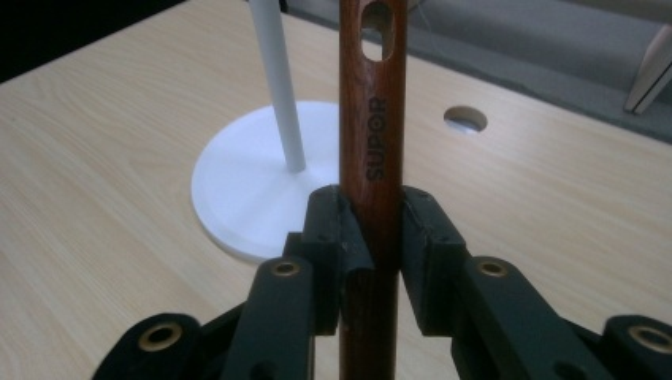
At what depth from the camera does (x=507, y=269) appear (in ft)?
0.24

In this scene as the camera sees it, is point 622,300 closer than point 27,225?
Yes

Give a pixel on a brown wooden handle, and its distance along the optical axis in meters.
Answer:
(373, 125), 0.092 meters

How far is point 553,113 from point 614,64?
180.9 centimetres

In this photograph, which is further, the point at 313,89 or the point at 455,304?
the point at 313,89

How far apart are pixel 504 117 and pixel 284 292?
1.344 ft

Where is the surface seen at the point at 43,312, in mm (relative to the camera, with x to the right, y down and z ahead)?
(-234, 99, 274)

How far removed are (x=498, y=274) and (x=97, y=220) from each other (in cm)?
36.5

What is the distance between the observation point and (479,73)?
1.69m

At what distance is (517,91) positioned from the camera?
1593mm

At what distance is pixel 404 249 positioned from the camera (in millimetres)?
95

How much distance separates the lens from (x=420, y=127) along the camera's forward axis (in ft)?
1.30

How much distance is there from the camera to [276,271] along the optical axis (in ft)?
0.23

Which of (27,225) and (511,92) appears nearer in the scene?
(27,225)

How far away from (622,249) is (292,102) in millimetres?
309

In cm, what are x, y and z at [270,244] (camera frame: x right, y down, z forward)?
(-5.6, 4.7, 29.4)

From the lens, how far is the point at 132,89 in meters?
0.45

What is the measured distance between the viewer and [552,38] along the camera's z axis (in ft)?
6.13
